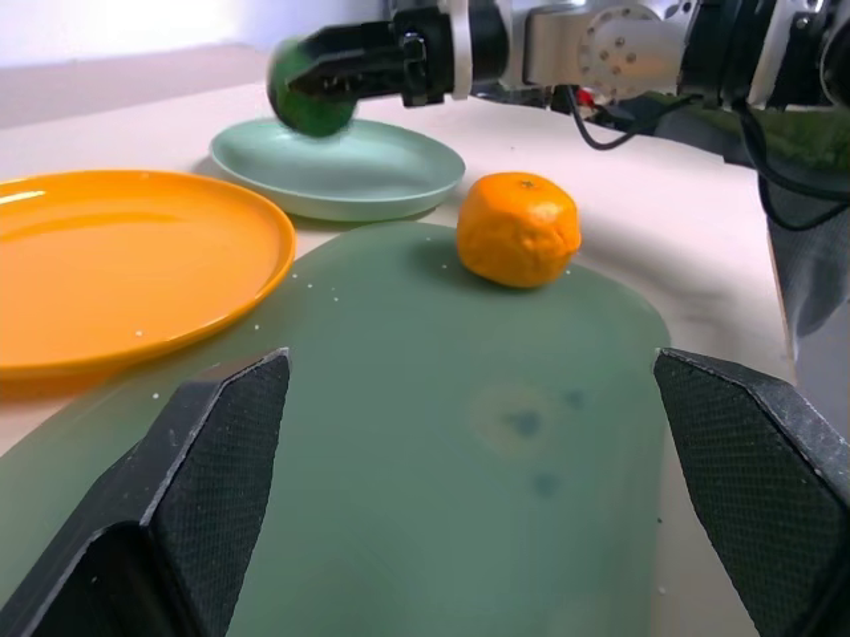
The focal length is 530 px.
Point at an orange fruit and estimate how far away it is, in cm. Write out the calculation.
Location: (518, 224)
Edges: (457, 230), (579, 230)
Size in pixels = 579 - 457 = 122 px
Actual size: about 7.0 cm
Distance = focal length * actual size / size in pixels = 530 * 7.0 / 122 = 30.4 cm
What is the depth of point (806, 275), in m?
0.841
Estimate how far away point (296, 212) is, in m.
0.349
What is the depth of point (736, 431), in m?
0.075
